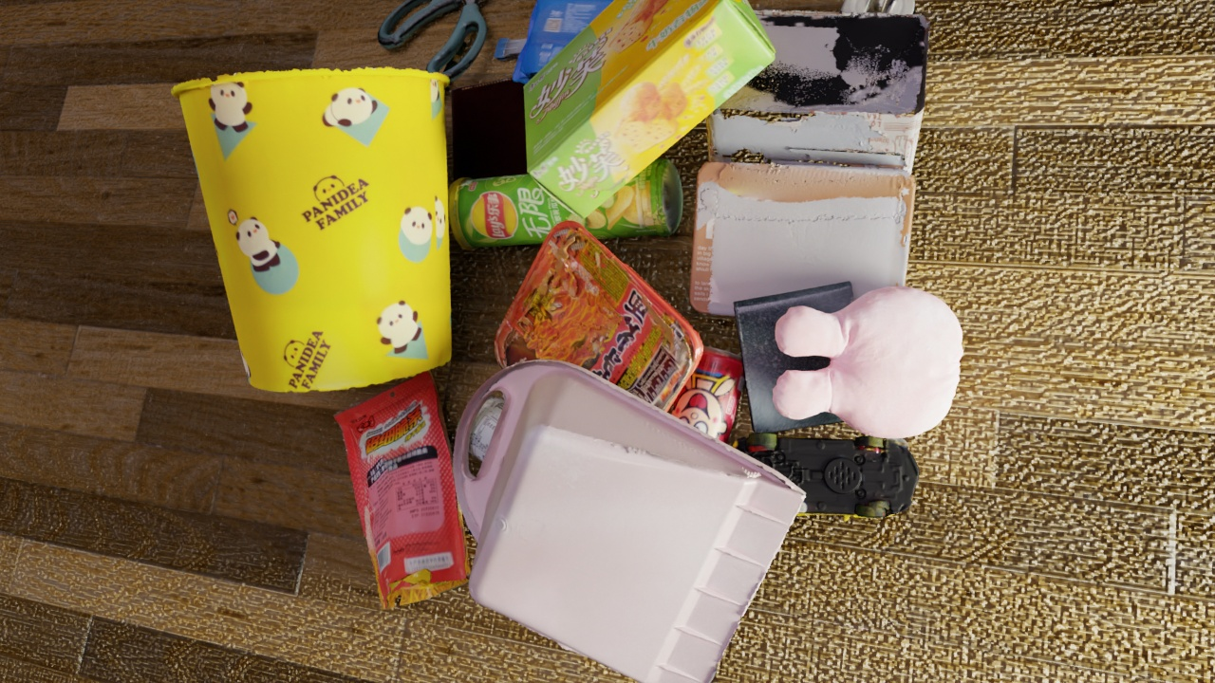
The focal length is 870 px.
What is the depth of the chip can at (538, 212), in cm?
82.7
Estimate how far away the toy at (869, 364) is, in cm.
68.2
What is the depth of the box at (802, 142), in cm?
73.5
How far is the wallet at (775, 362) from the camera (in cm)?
72.2
